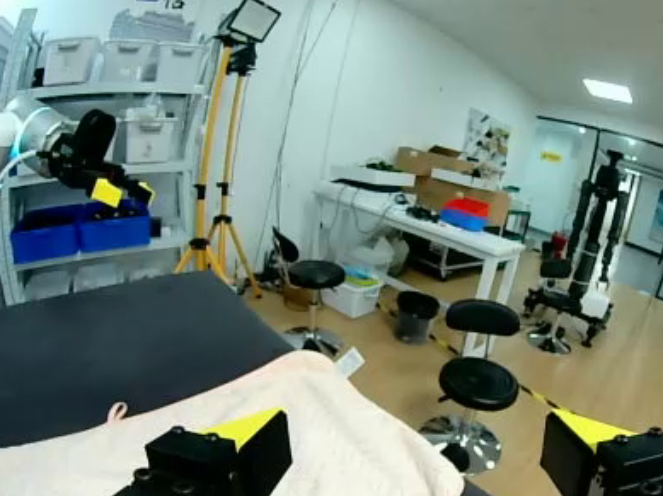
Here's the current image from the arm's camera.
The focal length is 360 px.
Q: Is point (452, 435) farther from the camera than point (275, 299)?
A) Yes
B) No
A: B)
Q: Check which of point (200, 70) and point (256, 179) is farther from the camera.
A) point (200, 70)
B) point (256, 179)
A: B)
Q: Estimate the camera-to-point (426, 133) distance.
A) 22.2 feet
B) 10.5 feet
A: B)
